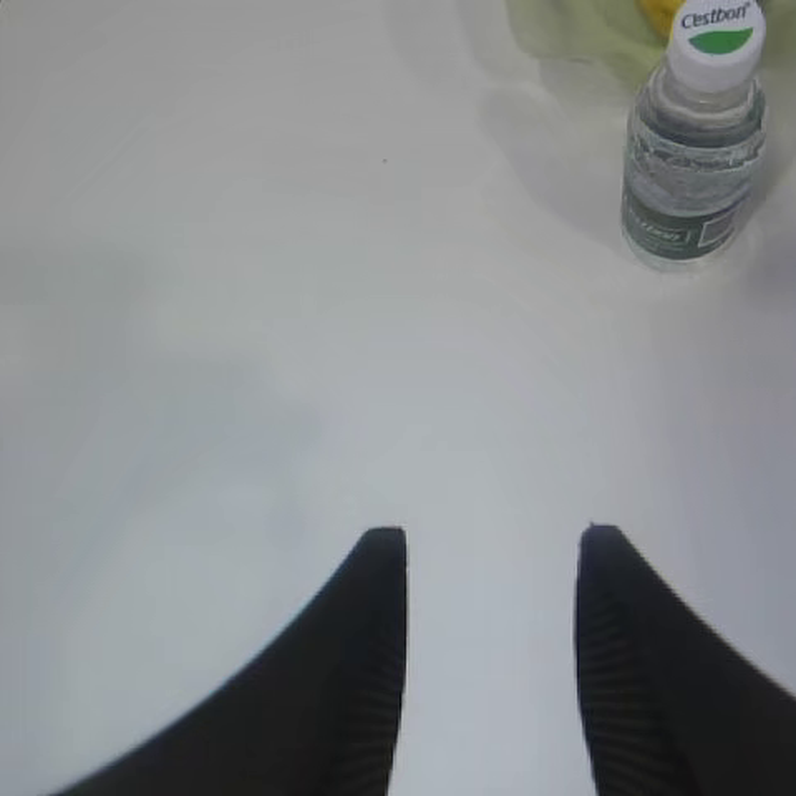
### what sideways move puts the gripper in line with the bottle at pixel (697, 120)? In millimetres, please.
Right by 81 mm.

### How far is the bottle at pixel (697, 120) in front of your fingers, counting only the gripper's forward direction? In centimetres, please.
22.6 cm.

